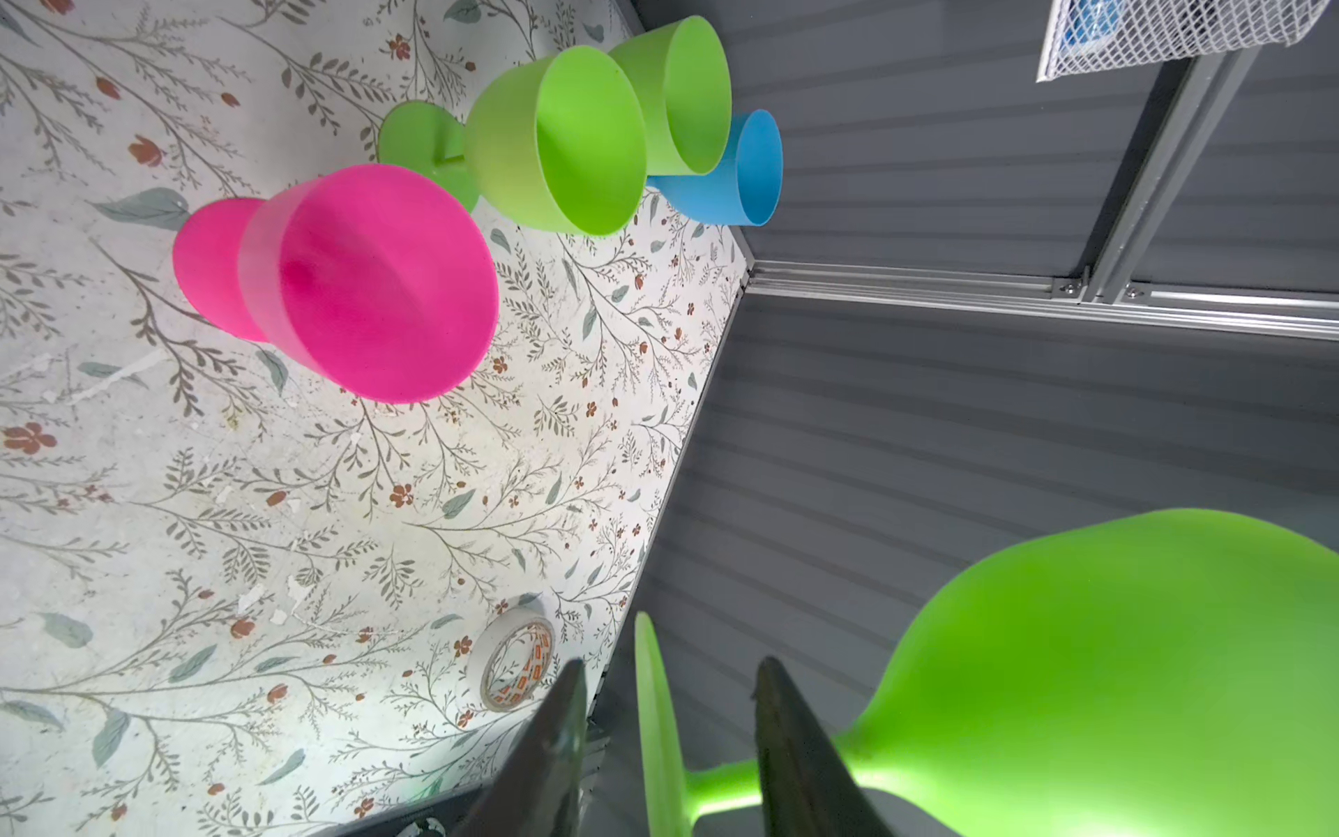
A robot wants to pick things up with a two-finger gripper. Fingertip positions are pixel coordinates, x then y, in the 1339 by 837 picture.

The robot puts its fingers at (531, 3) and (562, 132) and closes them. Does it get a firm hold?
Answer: Yes

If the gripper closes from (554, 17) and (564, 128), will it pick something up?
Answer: Yes

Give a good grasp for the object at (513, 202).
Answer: [[529, 41], [541, 243]]

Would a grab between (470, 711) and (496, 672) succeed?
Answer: Yes

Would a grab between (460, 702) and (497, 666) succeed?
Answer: Yes

